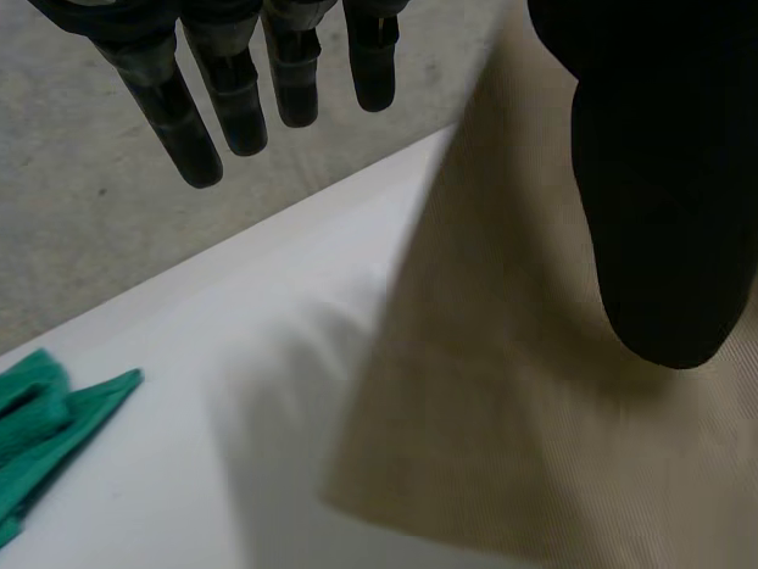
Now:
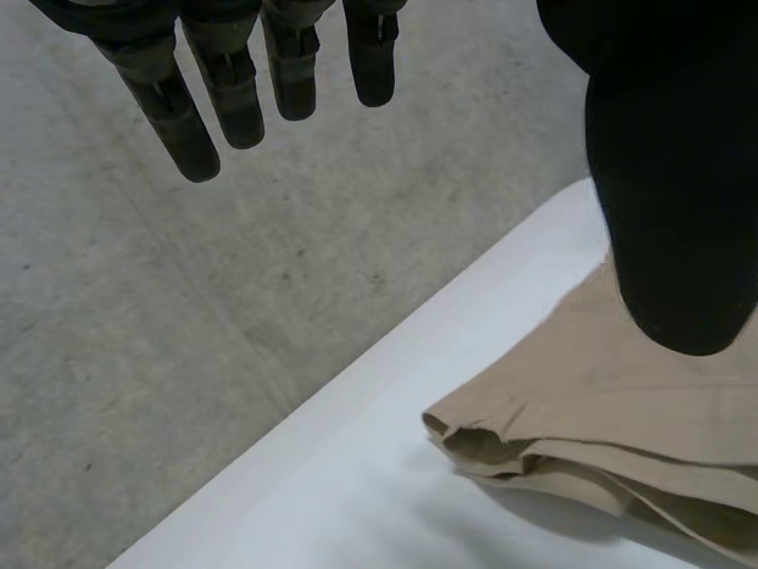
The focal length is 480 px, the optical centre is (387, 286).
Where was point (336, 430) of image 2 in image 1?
[379, 195]
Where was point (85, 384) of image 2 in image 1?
[103, 99]
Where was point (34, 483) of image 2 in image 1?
[46, 193]
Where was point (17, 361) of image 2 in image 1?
[26, 49]
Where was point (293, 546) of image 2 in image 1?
[337, 268]
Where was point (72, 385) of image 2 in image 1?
[88, 97]
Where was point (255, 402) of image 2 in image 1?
[282, 170]
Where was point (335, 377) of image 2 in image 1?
[370, 165]
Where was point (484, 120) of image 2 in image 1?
out of view
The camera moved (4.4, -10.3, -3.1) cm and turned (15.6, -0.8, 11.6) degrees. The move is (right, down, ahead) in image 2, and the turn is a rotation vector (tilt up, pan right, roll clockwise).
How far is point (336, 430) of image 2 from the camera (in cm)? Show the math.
Same point in image 1: (379, 195)
Lens distortion: small
With the camera's turn undone = (379, 195) rotated by (-15.6, 0.8, -11.6) degrees = (381, 329)
Shift in y = 329 − 430 = -101 px
Pixels from centre = 329 − 286 = 43 px
Depth = (focal length × move down − pixels from centre × move ahead) / shift = (480 × (-10.3) − 43 × (-3.1)) / (-101) = (-4944 − (-133.3)) / (-101) = -4810.7 / (-101) = 47.6 cm
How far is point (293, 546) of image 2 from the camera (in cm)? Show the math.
Same point in image 1: (337, 268)
Lens distortion: small
With the camera's turn undone = (337, 268) rotated by (-15.6, 0.8, -11.6) degrees = (353, 410)
Shift in y = 410 − 546 = -136 px
Pixels from centre = 410 − 286 = 124 px
Depth = (focal length × move down − pixels from centre × move ahead) / shift = (480 × (-10.3) − 124 × (-3.1)) / (-136) = (-4944 − (-384.4)) / (-136) = -4559.6 / (-136) = 33.5 cm
